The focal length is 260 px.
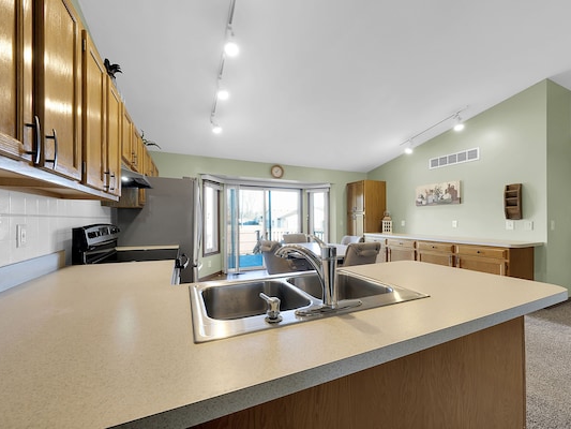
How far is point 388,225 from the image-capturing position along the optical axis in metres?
5.33

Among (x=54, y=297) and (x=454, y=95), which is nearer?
(x=54, y=297)

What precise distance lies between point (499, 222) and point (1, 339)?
4.85m

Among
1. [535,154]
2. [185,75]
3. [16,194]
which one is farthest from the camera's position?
[535,154]

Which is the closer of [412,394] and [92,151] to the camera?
[412,394]

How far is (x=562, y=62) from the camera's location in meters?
2.97

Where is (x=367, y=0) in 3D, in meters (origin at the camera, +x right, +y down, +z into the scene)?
(0.67, -1.74, 2.12)

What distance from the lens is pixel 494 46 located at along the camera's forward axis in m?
2.68

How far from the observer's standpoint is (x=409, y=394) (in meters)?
0.88

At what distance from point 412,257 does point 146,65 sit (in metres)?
4.35

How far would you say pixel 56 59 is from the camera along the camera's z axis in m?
0.91

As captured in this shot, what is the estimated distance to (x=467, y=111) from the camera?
12.6 feet

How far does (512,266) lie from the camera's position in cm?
302

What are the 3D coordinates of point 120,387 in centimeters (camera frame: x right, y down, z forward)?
(-30, 32, 49)

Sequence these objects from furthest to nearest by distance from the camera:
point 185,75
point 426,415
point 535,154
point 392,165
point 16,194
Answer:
1. point 392,165
2. point 535,154
3. point 185,75
4. point 16,194
5. point 426,415

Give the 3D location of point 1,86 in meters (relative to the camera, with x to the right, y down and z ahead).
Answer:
(-0.70, -0.31, 0.65)

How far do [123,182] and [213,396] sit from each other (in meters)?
2.21

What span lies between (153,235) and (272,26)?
2.30m

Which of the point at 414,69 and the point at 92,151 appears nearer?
the point at 92,151

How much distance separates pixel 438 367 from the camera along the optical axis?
3.09 feet

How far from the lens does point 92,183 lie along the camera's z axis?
123cm

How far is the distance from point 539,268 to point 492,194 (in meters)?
1.12

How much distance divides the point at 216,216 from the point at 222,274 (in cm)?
121
